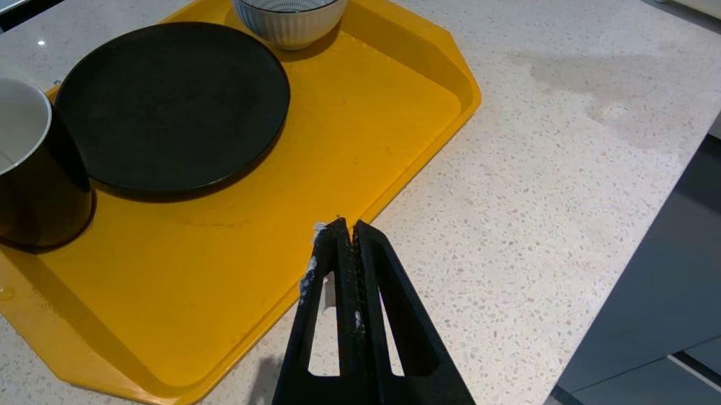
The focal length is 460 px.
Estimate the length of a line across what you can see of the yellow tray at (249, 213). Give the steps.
Real size ~ 41.5 cm
Opposite edges: (18, 332), (481, 95)
Apparent size = sqrt((481 - 18)**2 + (332 - 95)**2) = 520 px
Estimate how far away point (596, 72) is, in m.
0.451
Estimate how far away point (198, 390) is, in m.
0.290
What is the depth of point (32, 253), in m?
0.343
